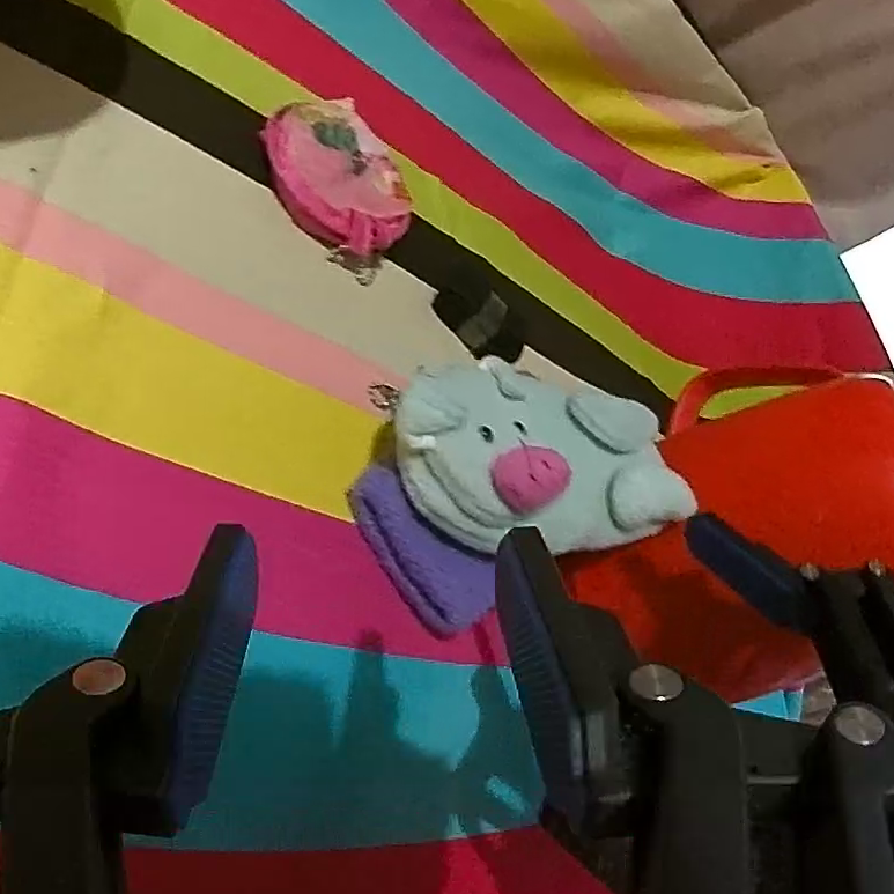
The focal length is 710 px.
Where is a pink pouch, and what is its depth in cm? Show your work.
Location: (339, 176)
Opposite edges: (281, 106), (390, 249)
Apparent size = √((390 − 281)² + (249 − 106)²) = 180 px
True size ≈ 7.6 cm
Distance from the camera = focal length × true size / apparent size = 710 × 7.6 / 180 = 30.0 cm
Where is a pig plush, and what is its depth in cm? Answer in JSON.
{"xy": [524, 471], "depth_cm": 22.1}
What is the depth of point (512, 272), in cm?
41.0
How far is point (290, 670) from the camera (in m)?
0.193
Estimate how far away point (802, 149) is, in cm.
58.0
